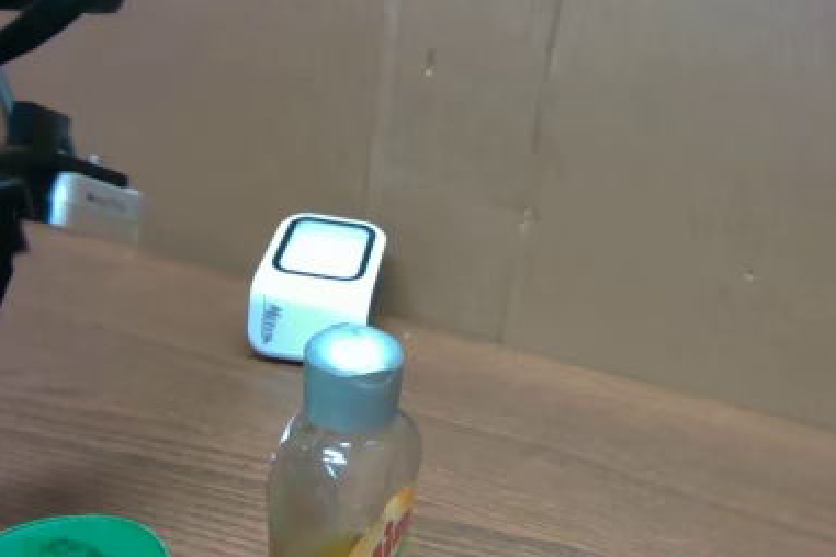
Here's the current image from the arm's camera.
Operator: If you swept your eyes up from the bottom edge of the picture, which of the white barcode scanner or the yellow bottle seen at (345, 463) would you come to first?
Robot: the yellow bottle
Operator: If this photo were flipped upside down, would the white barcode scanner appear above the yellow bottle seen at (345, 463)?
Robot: no
